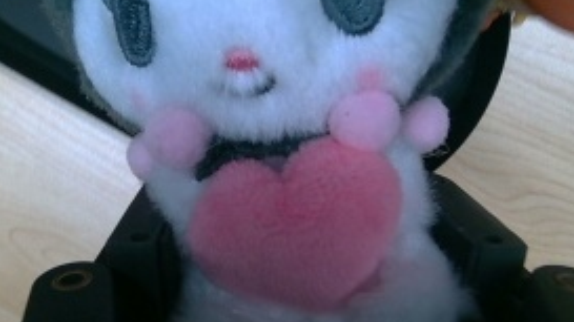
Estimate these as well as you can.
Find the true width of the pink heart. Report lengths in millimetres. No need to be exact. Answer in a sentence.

Width-wise, the pink heart comes in at 27 mm.

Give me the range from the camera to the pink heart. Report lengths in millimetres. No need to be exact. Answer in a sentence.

The depth of the pink heart is 62 mm.

